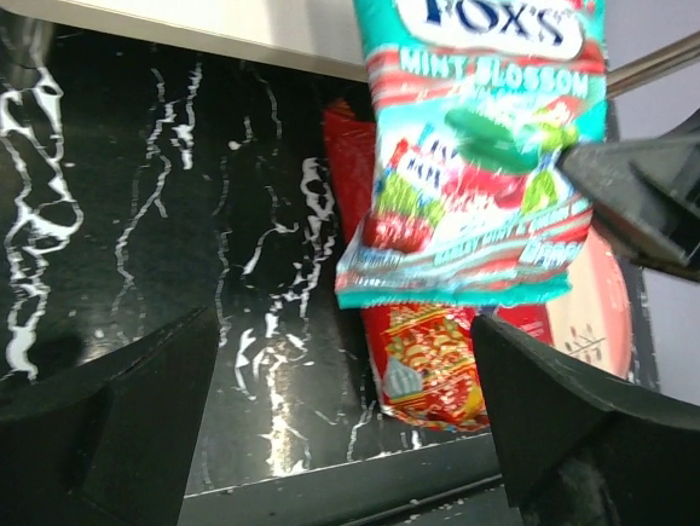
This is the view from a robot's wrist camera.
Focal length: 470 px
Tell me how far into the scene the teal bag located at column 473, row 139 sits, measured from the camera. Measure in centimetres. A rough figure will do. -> Around 20 centimetres.
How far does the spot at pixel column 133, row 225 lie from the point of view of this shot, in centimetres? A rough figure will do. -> Around 24 centimetres.
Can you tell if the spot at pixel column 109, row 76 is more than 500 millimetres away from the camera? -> No.
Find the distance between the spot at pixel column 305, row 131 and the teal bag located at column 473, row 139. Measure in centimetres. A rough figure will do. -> Around 15 centimetres.
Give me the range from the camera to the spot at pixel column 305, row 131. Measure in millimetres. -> Around 324 millimetres.
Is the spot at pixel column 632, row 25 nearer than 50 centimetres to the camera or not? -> No.
